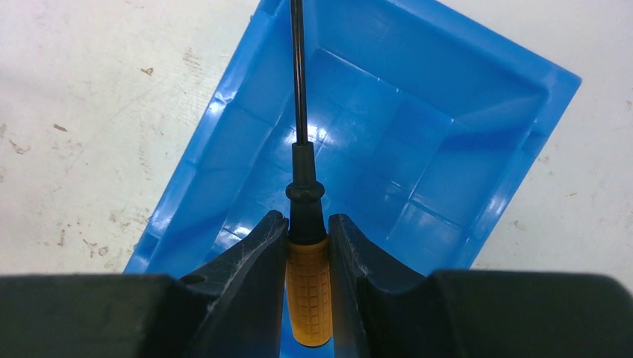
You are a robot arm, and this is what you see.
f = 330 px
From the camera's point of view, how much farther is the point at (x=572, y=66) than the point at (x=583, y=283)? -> Around 22.1 cm, I think.
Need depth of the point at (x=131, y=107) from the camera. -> The point at (x=131, y=107) sits about 27.2 cm away.
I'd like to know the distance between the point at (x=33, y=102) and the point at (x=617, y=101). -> That's roughly 48.3 cm.
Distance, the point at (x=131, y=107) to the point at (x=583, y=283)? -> Around 30.9 cm.
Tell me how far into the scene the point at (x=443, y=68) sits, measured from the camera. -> Approximately 18.8 cm.
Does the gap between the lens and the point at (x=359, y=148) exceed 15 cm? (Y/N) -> Y
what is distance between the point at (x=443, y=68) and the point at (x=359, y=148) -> Best guess: 9.4 cm.
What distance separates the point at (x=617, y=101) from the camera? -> 25.4 cm from the camera.
